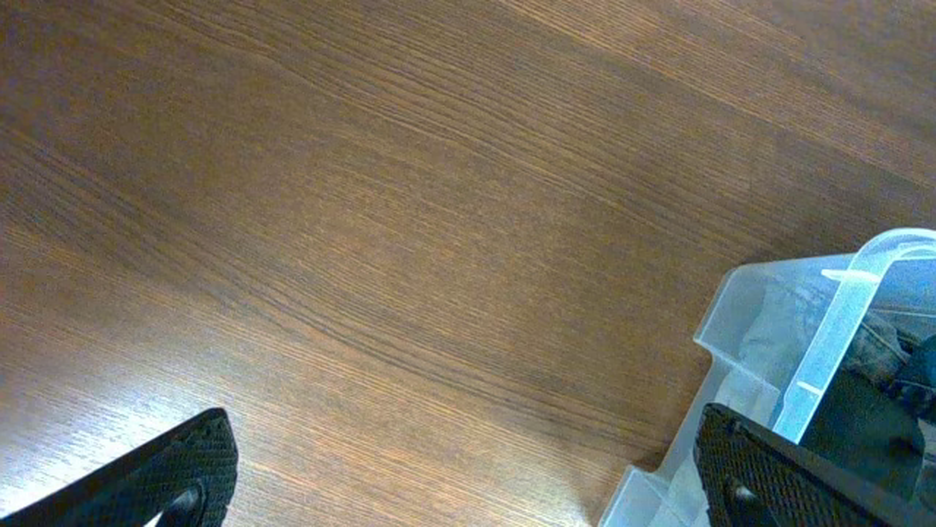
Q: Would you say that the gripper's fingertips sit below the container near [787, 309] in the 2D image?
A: yes
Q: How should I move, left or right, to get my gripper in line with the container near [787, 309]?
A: right
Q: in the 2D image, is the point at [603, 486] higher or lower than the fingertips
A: lower
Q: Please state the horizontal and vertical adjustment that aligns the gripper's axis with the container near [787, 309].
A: right by 19.2 centimeters, down by 7.7 centimeters
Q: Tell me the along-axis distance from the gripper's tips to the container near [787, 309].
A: 17.3 centimeters
